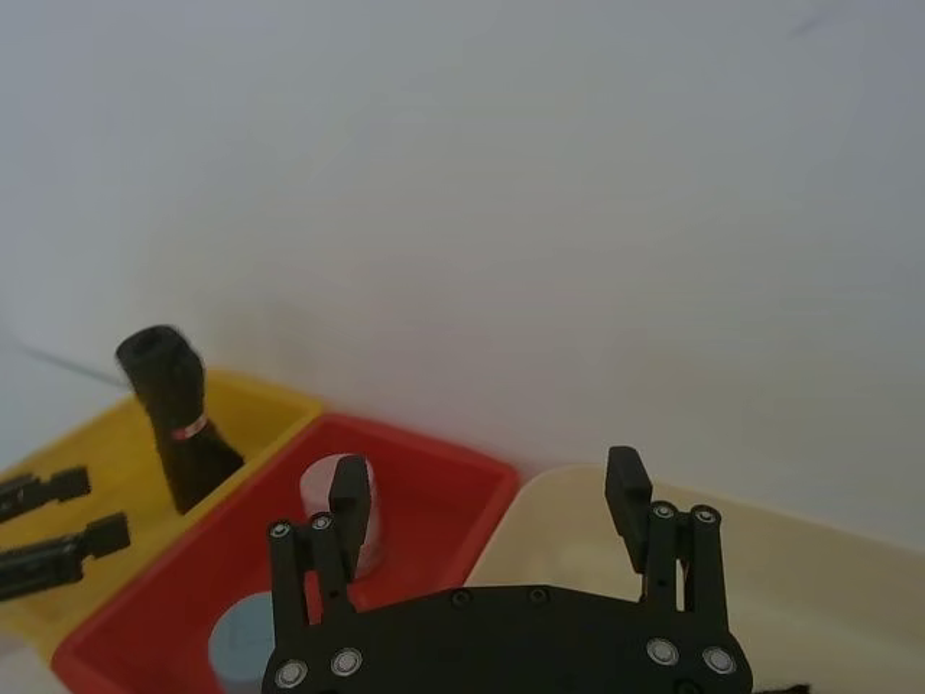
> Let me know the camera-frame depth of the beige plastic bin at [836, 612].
14.1 inches.
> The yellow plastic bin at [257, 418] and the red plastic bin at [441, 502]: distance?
7.5 inches.
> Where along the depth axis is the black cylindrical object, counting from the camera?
15.6 inches.
